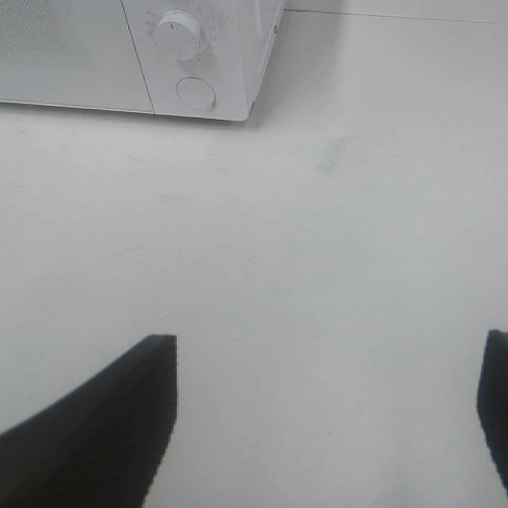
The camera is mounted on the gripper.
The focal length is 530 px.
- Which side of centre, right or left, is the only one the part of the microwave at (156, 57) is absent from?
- Right.
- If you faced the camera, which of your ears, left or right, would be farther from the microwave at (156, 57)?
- Left.
